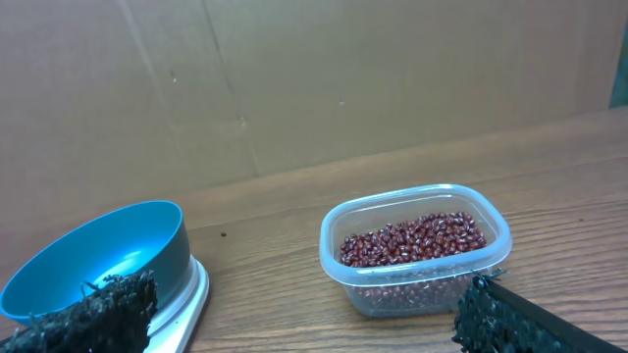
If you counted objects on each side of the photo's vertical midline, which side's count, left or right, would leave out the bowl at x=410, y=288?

left

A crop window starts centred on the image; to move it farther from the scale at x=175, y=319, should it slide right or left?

right

